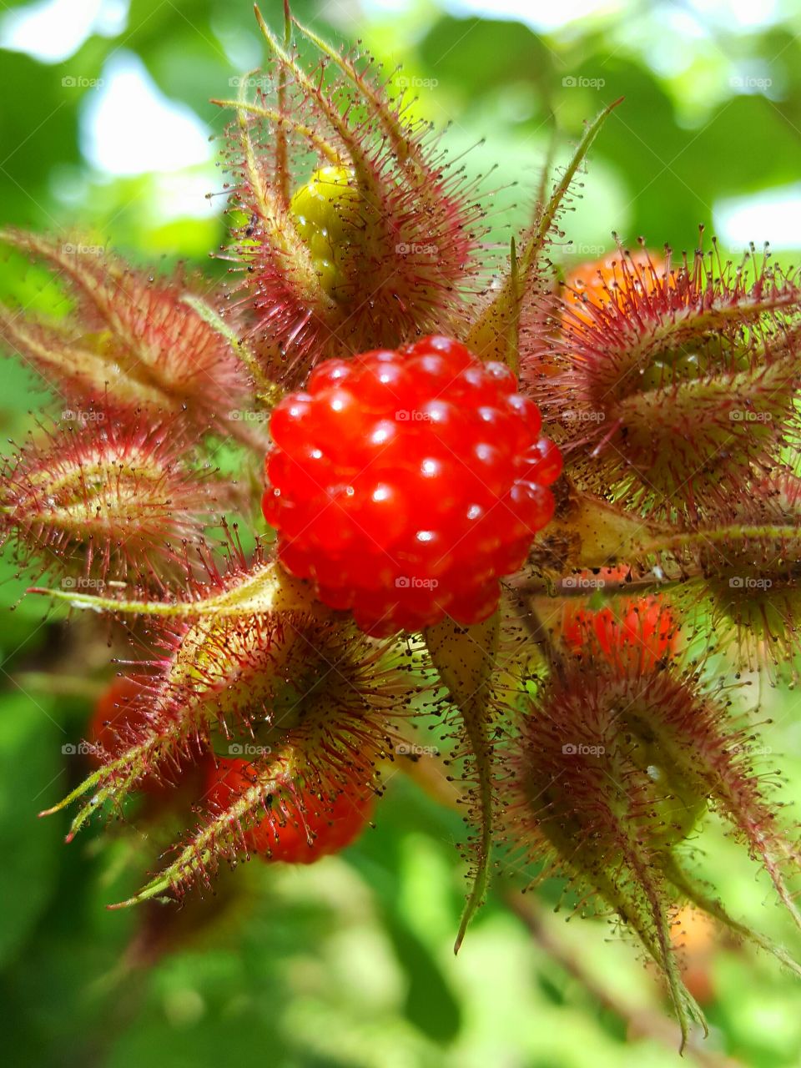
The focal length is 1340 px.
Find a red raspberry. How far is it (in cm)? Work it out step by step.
Pixel: (409, 484)
Edge pixels: (304, 578), (516, 384)
Apparent size = √((516 − 304)² + (578 − 384)²) = 287 px
Real size ≈ 1.3 cm
Depth = focal length × real size / apparent size = 1340 × 1.3 / 287 = 6.1 cm
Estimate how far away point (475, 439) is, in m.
0.058
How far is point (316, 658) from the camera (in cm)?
6.2
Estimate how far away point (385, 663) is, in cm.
6.4
